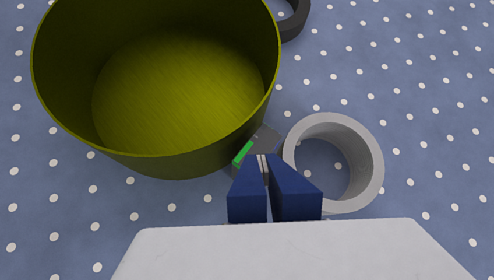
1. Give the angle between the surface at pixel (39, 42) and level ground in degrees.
Approximately 90°.
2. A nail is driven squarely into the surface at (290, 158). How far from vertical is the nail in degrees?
Approximately 0°.
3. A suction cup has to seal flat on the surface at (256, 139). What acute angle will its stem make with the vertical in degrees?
Approximately 0°.
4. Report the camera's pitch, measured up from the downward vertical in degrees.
Approximately 20°.
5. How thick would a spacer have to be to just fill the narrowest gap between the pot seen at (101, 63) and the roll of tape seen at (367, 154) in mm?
Approximately 30 mm.
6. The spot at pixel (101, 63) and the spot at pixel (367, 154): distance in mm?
Approximately 309 mm.
